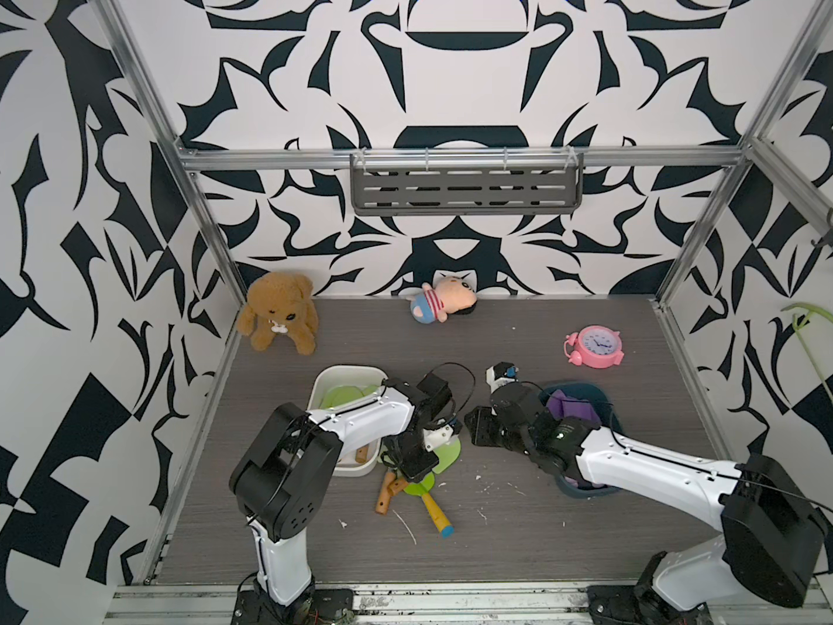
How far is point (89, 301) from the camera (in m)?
0.73
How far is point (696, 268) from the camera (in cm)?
114.3
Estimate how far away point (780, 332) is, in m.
0.87
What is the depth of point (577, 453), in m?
0.58
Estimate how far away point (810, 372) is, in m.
0.76
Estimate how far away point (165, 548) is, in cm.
83.6
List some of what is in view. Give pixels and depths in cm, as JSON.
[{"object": "purple scoop pink handle", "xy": [559, 406], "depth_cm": 95.7}, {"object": "small plush doll", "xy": [453, 295], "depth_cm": 113.4}, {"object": "brown teddy bear", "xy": [279, 302], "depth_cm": 97.1}, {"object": "green hoop hanger", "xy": [798, 319], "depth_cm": 80.1}, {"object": "pink alarm clock", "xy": [595, 345], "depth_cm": 109.7}, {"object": "teal storage box", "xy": [608, 414], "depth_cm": 95.8}]
